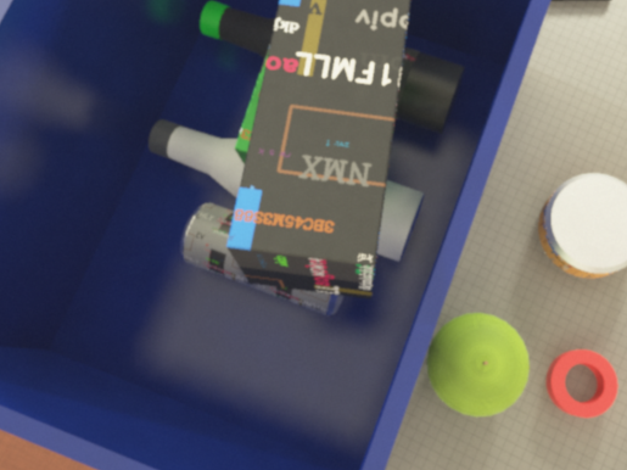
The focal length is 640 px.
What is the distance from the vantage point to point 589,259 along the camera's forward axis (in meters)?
0.496

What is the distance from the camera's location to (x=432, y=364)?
18.79 inches

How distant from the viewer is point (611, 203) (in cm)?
50.3

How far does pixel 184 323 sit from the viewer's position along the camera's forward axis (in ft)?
1.829

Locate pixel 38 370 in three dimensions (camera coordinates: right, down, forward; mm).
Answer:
(-186, 93, 460)

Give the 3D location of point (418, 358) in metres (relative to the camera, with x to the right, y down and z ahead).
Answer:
(0.053, 0.062, 0.317)

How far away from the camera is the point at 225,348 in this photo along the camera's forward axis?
1.800 ft

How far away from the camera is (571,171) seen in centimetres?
54.8

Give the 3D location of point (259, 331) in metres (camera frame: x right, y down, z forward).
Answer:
(-0.044, 0.082, 0.548)

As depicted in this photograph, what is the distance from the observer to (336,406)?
1.730 ft

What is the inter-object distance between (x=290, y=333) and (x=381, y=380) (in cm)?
8.6

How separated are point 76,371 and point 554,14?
0.518 m

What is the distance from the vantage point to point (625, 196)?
1.651ft

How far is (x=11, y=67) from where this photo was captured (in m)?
0.407
